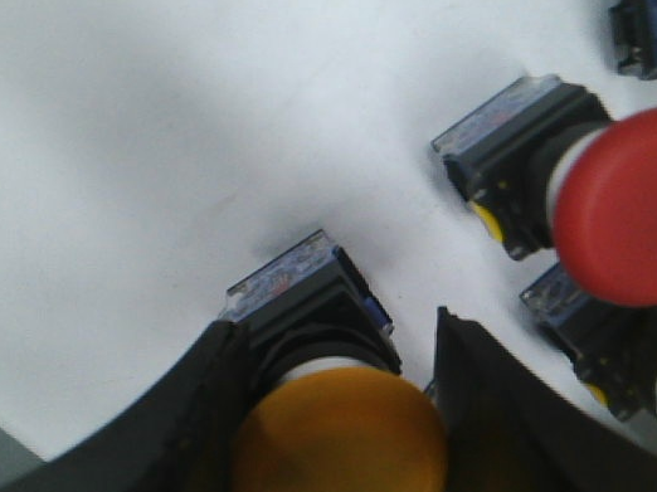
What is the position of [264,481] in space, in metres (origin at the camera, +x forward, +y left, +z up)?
(0.106, 0.011, -0.039)

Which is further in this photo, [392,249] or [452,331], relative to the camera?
[392,249]

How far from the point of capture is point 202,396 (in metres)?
0.092

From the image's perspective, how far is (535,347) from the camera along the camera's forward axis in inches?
8.11

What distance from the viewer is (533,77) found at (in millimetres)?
174

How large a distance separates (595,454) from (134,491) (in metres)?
0.053

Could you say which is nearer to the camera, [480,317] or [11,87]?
[11,87]

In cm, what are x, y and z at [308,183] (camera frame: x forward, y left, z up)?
(17.8, 0.6, 1.8)

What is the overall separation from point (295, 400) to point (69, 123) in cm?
10.3

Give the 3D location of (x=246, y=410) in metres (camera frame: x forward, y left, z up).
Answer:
(0.125, 0.016, -0.033)

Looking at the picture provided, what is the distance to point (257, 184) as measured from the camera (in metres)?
0.176

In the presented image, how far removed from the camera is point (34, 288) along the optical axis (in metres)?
0.176

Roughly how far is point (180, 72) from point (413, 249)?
8.5 cm

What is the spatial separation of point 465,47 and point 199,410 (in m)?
0.128

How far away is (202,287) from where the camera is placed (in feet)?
0.601

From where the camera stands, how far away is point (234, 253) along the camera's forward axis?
0.594 ft

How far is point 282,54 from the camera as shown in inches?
6.51

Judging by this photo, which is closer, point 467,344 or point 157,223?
point 467,344

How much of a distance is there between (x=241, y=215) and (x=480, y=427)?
10.0cm

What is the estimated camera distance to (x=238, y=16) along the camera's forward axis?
0.527ft

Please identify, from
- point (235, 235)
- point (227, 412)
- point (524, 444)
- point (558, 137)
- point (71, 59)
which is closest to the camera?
point (524, 444)

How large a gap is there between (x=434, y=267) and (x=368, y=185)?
0.034 metres

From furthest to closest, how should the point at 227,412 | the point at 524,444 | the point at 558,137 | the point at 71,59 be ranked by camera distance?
the point at 71,59 → the point at 558,137 → the point at 227,412 → the point at 524,444
